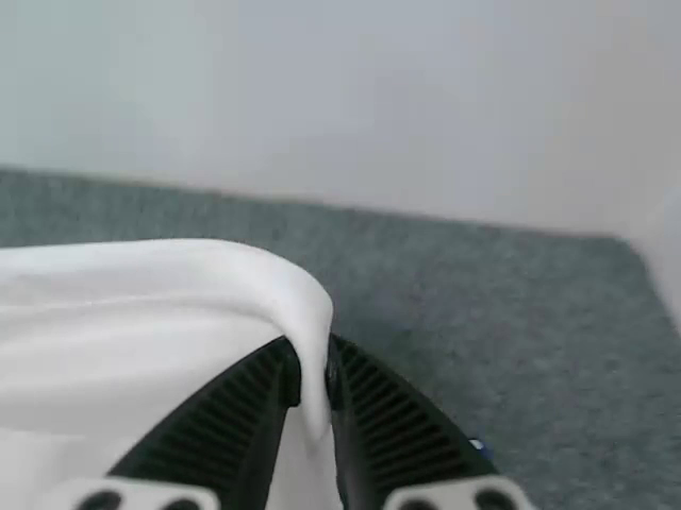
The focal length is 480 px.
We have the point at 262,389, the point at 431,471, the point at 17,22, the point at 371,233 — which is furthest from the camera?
the point at 371,233

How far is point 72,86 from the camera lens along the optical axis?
39.8cm

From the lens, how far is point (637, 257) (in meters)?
0.506

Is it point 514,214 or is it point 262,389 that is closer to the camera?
point 262,389

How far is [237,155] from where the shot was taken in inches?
18.31

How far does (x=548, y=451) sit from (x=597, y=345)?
0.379 feet

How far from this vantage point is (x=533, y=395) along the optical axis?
0.397 metres

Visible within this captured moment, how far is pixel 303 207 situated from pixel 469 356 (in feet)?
0.668

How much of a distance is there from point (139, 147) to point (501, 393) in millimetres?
383

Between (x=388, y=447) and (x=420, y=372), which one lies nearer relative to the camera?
(x=388, y=447)

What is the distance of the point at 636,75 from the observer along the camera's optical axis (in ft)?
1.321

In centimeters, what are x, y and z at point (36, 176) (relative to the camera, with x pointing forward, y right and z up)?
(43.7, -27.0, 6.6)

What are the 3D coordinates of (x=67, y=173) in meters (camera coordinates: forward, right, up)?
(0.444, -0.246, 0.070)

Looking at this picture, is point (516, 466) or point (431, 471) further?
point (516, 466)

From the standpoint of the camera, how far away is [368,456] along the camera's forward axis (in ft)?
0.277

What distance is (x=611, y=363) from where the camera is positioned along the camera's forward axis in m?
0.427

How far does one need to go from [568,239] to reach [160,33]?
0.429 metres

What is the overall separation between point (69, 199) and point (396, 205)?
0.305 metres

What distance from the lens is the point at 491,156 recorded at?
0.476 meters

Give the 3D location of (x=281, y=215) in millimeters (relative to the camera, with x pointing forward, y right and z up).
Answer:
(458, -52, 33)

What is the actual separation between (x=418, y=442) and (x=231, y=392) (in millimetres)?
39

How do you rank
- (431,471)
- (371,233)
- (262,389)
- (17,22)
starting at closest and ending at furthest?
1. (431,471)
2. (262,389)
3. (17,22)
4. (371,233)

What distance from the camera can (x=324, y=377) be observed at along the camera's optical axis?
126mm
